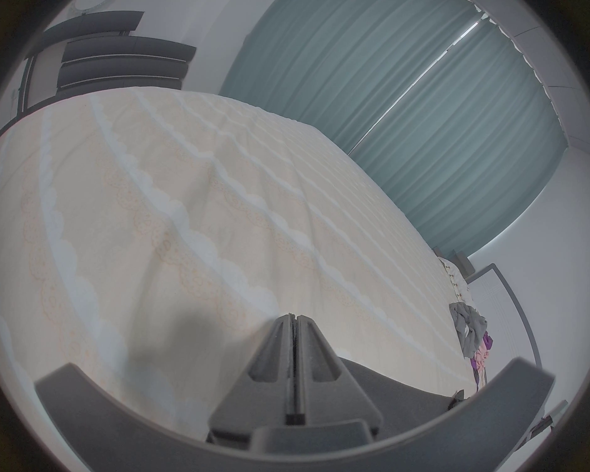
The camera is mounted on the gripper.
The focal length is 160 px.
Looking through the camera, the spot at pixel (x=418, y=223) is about 1350 millimeters away.
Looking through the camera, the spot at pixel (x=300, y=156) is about 346 millimeters away.
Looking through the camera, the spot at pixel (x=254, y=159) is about 219 millimeters away.
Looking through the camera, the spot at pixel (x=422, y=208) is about 1272 millimeters away.
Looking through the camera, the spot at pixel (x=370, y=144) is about 1197 millimeters away.
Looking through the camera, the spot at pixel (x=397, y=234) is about 472 millimeters away.
